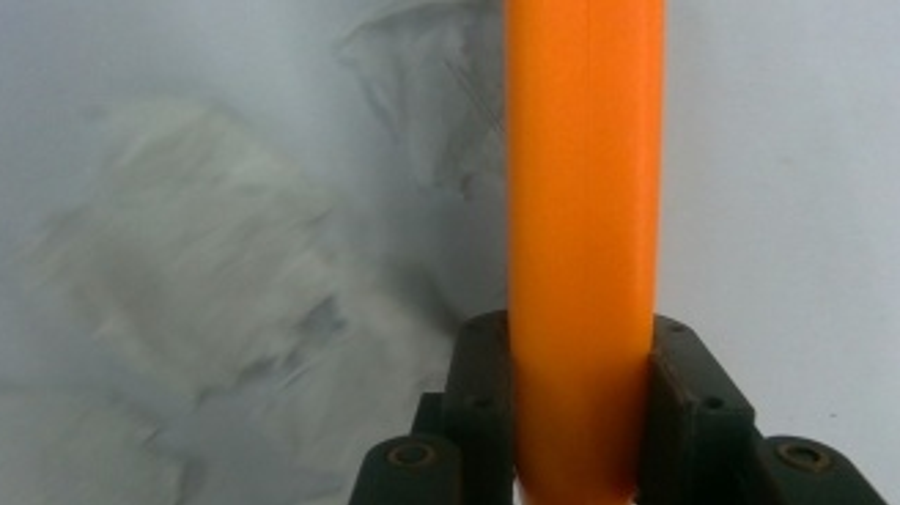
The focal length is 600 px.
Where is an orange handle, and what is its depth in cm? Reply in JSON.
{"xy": [585, 45], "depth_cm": 7.8}
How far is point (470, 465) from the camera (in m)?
0.077
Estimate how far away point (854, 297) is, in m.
0.185
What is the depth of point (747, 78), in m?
0.165
